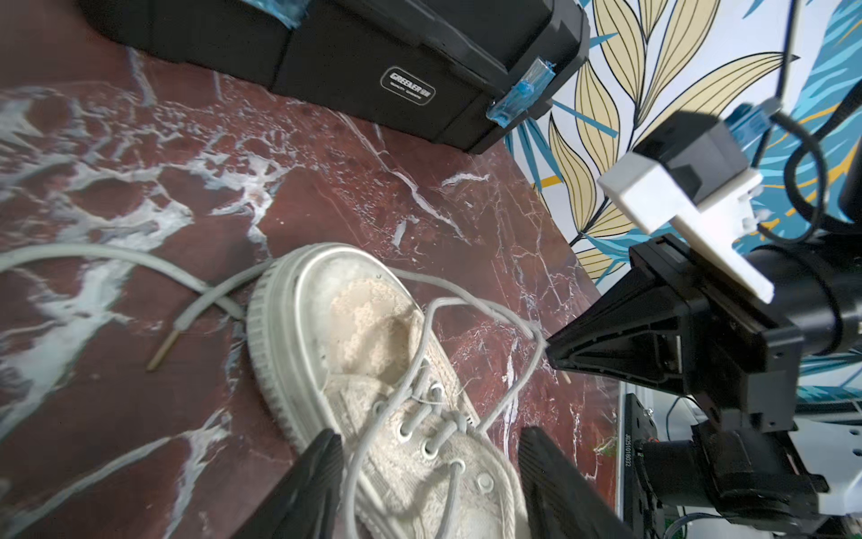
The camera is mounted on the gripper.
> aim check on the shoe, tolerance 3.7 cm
no
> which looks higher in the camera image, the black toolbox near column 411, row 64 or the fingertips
the black toolbox near column 411, row 64
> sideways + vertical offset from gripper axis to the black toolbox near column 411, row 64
1.5 cm left, 11.7 cm up
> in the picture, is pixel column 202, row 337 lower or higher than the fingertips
higher
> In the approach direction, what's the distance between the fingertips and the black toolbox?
23.7 cm
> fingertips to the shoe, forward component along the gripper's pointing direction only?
6.2 cm
